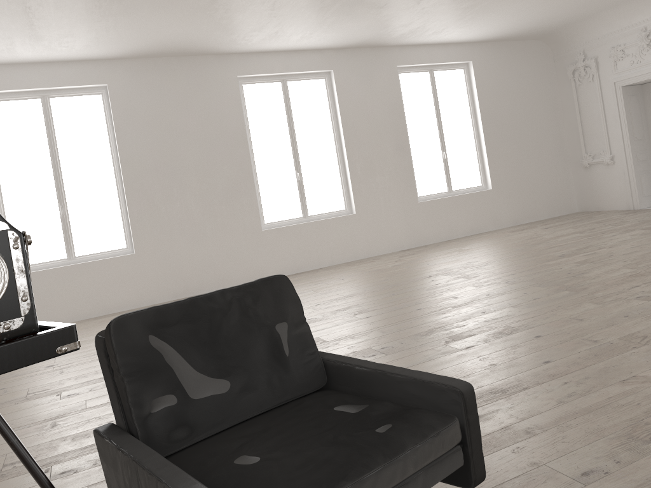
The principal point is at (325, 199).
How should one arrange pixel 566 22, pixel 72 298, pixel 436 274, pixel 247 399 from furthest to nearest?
1. pixel 566 22
2. pixel 72 298
3. pixel 436 274
4. pixel 247 399

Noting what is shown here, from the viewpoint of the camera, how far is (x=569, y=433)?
8.57ft

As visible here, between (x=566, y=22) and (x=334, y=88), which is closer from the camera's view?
(x=334, y=88)

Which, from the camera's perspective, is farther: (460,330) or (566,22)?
(566,22)

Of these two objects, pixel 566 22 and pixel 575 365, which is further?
pixel 566 22

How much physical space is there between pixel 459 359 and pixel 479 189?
8.01 meters

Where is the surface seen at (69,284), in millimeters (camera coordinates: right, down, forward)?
(-3742, 1248, 8219)

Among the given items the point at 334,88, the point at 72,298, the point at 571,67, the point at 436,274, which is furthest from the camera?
the point at 571,67

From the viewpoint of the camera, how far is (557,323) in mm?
4361

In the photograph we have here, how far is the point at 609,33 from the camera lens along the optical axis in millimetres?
10922

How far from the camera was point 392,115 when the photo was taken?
10551mm

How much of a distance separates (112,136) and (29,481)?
252 inches

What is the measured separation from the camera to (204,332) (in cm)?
214

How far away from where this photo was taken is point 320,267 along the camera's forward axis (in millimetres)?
9809

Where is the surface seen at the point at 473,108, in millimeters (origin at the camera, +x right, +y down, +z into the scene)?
(3042, -1847, 11518)

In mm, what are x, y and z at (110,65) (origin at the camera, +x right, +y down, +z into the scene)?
(-3295, -2042, 8605)

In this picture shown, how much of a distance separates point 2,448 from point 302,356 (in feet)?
8.21

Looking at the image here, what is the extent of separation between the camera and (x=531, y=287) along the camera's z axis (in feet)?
18.8

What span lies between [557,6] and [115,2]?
7.25 metres

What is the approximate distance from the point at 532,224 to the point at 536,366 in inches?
325

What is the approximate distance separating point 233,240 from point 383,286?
3.12 m

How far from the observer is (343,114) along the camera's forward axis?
10.1m

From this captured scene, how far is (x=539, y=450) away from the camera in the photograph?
2502mm
